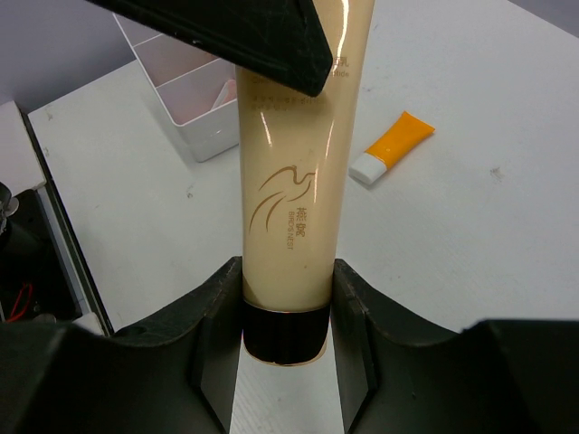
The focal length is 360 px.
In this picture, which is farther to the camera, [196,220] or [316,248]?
[196,220]

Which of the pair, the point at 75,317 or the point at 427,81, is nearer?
the point at 75,317

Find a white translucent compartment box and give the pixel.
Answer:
[185,86]

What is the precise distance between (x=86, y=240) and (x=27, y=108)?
29.8cm

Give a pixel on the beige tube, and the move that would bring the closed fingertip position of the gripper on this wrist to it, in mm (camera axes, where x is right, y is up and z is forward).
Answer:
(289,181), offset (1, 31, -38)

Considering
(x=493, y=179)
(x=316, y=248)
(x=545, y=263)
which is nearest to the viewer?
(x=316, y=248)

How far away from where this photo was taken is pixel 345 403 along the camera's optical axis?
3.93 inches

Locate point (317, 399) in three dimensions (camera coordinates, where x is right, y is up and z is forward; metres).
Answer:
(0.028, -0.162, 0.312)

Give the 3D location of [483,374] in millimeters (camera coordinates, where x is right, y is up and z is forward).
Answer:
(19, -16, 35)

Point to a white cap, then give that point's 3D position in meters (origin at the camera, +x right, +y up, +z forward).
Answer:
[368, 168], at (0.092, 0.053, 0.399)

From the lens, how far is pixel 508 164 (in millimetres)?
403

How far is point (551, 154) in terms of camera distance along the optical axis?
404 mm

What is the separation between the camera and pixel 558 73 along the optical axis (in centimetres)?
45.8

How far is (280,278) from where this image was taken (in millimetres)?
118

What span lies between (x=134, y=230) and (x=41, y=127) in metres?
0.248

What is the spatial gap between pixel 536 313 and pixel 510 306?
2.2 cm

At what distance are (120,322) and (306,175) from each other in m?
0.330

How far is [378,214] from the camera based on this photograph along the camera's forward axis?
1.278 feet

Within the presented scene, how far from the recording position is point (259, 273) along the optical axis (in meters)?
0.120

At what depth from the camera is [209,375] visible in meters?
0.078
